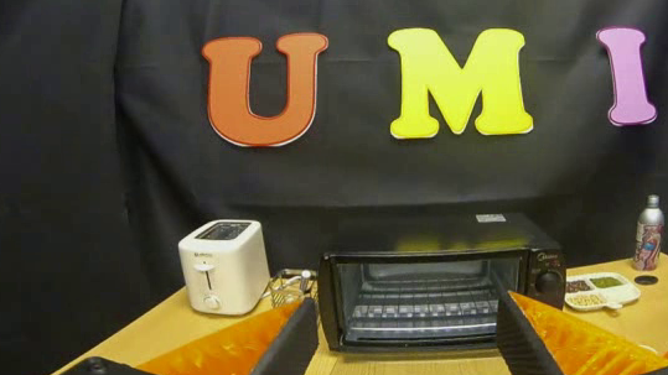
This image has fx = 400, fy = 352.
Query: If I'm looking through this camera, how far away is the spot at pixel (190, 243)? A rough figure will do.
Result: 64 cm.
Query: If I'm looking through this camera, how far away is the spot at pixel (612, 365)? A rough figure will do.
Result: 8 cm.
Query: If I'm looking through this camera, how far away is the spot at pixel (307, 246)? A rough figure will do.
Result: 91 cm.
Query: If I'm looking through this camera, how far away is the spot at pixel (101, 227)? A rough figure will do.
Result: 83 cm.
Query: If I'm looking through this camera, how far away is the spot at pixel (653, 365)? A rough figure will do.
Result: 7 cm.
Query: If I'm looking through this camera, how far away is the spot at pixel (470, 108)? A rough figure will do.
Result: 83 cm.
